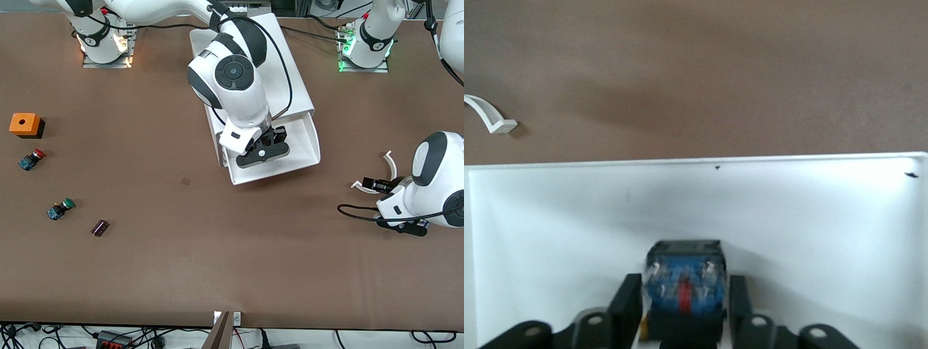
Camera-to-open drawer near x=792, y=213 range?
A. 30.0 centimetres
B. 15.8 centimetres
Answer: B
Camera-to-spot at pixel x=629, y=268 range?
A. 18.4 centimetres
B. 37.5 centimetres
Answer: A
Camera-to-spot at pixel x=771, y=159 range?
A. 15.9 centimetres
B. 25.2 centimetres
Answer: A
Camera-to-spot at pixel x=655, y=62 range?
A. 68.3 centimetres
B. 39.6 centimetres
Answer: B
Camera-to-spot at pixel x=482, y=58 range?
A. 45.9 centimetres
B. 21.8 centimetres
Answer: A
